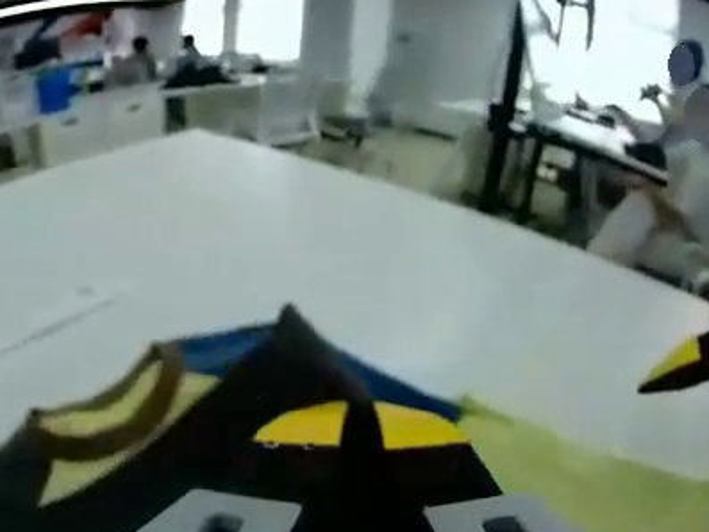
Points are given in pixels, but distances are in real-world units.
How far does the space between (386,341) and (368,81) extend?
4.378m

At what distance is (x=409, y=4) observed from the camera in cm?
398.5

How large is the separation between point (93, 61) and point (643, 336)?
6910mm

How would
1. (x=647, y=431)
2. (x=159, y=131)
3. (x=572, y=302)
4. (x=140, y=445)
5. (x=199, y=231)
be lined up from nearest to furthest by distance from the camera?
(x=140, y=445) → (x=647, y=431) → (x=572, y=302) → (x=199, y=231) → (x=159, y=131)

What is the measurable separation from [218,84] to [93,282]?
2.420m

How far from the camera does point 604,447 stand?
0.663 ft

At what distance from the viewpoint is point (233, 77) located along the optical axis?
2420 mm

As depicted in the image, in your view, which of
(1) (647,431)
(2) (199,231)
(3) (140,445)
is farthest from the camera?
(2) (199,231)

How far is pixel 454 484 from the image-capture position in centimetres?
6.6

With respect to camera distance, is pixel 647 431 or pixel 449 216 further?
pixel 449 216

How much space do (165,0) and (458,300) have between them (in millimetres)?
7184

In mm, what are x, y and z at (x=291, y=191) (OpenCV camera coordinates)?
(-94, -111, 559)

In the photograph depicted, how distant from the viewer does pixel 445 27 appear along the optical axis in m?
3.913

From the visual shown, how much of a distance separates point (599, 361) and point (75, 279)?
0.514 meters

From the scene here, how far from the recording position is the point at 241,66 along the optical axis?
3.814m

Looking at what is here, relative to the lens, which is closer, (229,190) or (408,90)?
(229,190)

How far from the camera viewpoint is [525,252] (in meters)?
0.446

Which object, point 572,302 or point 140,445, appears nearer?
point 140,445

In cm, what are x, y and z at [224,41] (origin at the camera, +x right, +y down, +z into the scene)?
(-221.3, -373.3, 530.9)

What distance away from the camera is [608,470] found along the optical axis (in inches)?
7.27

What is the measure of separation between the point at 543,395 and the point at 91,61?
6850 mm

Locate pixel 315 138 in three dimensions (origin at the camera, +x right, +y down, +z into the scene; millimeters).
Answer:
(-274, -882, 2521)

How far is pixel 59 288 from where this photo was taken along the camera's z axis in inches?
11.95
